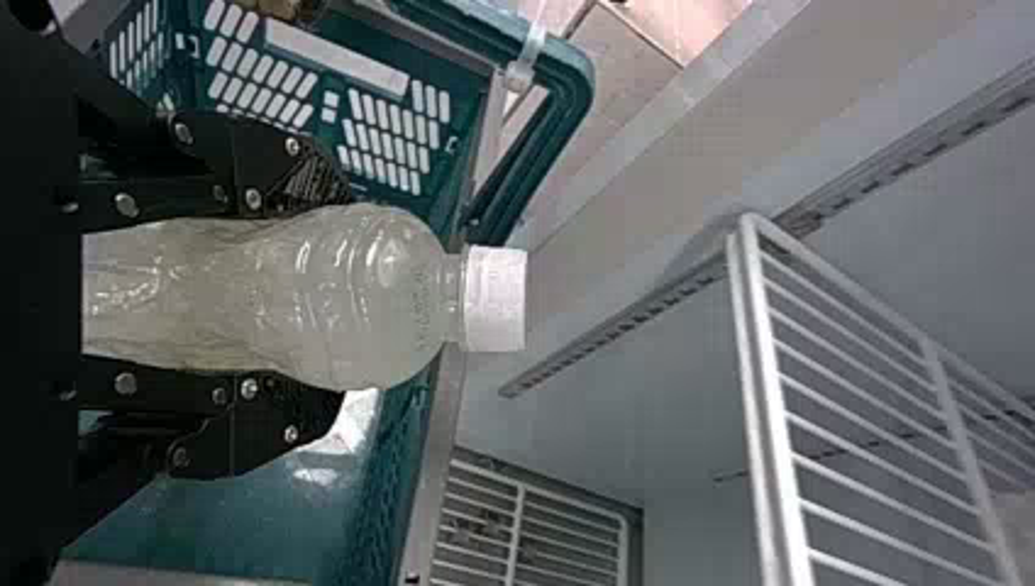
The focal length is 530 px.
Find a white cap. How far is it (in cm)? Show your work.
Position in the image: (496, 264)
Opposite edges: (495, 250), (495, 350)
Size in pixels = 350 − 250 = 100 px
Physical size ≈ 2.9 cm
Depth = focal length × physical size ÷ size in pixels = 530 × 2.9 ÷ 100 = 15.4 cm
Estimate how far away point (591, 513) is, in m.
0.678
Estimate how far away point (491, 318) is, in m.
0.151
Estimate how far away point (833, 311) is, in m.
0.310
